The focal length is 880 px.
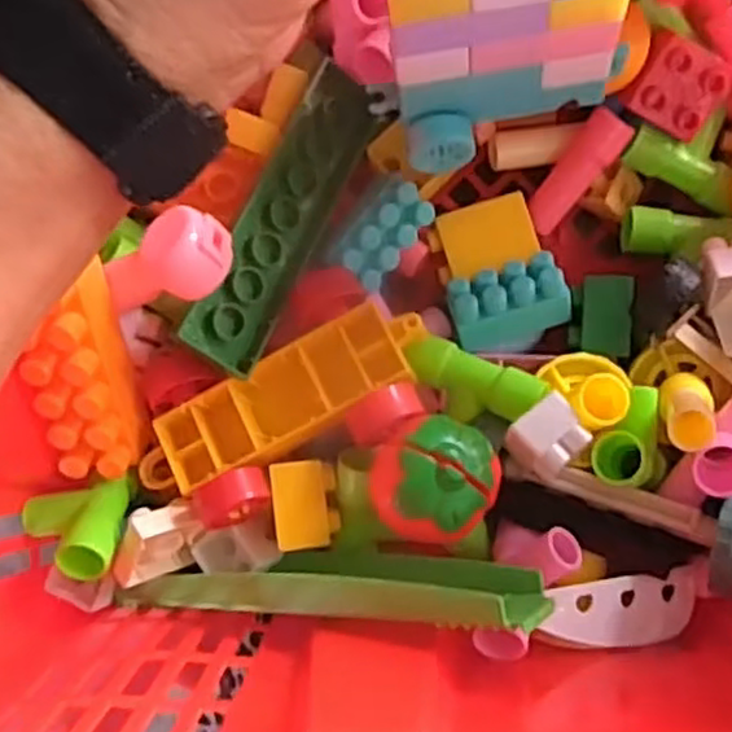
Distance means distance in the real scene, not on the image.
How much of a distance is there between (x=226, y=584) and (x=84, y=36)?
208mm

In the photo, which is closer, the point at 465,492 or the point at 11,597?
the point at 465,492

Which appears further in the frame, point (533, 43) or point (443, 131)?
point (443, 131)

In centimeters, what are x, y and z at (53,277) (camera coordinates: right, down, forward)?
(-7.1, -2.0, 20.5)

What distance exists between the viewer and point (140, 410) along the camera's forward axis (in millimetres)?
338

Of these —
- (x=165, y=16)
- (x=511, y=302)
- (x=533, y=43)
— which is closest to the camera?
(x=165, y=16)

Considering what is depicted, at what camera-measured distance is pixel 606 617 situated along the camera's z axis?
308 mm

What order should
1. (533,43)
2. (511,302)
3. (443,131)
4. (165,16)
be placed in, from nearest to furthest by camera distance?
(165,16) → (533,43) → (443,131) → (511,302)

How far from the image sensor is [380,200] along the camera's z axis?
1.123 ft

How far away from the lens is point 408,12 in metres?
0.26

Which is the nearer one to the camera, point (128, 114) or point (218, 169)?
point (128, 114)

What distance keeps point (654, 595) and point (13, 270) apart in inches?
9.53

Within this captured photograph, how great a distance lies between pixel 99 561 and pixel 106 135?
18.0cm

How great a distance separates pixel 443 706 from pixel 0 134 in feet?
0.63

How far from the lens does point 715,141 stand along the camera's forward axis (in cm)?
36.9

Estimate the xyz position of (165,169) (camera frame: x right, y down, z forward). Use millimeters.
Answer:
(-44, -43, 197)

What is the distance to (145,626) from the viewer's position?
1.103 ft

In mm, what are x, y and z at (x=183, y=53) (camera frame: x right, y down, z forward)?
(-37, -64, 184)

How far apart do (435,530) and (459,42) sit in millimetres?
156

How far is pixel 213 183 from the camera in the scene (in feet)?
1.16

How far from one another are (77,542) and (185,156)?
169mm

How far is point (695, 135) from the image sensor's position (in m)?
0.36

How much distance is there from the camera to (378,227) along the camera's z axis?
1.124 feet
